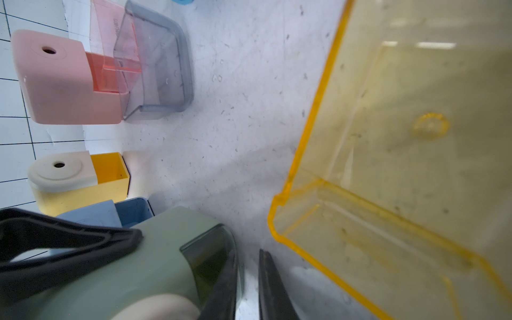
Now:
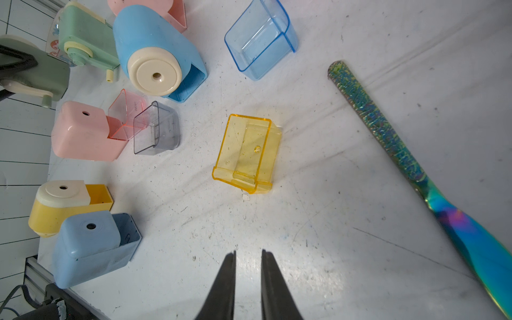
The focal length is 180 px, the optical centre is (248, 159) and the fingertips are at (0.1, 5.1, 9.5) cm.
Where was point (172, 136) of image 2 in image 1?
[180, 84]
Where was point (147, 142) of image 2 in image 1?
[139, 97]
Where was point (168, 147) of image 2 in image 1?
[174, 106]
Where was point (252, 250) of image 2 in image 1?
out of view
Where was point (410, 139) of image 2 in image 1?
out of view
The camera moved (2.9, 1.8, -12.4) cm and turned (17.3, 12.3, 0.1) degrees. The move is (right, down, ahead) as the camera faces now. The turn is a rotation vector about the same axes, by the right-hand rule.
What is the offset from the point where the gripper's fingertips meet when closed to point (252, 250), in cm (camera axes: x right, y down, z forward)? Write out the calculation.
Match in image 1: out of view, so can't triangulate
Depth by eye ≈ 17.6 cm
Right of the camera ≈ 0.4 cm
Down from the camera ≈ 8.3 cm
From the fingertips = (right, down, depth) - fingertips = (0.4, 8.3, 17.6) - (0.1, 5.1, 9.5) = (0.3, 3.2, 8.1) cm
Between the fingers? no
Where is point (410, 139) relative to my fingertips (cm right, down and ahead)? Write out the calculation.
Match in image 1: out of view, so can't triangulate
Depth by eye ≈ 12.7 cm
Right of the camera = (x - centre x) · depth / focal length = (410 - 248) · 12.7 / 180 = 11.4 cm
Down from the camera = (y - centre y) · depth / focal length = (139 - 159) · 12.7 / 180 = -1.4 cm
From the fingertips = (right, down, depth) - fingertips = (11.4, -1.4, 12.7) - (0.1, 5.1, 9.5) = (11.3, -6.5, 3.2) cm
Between the fingers? no
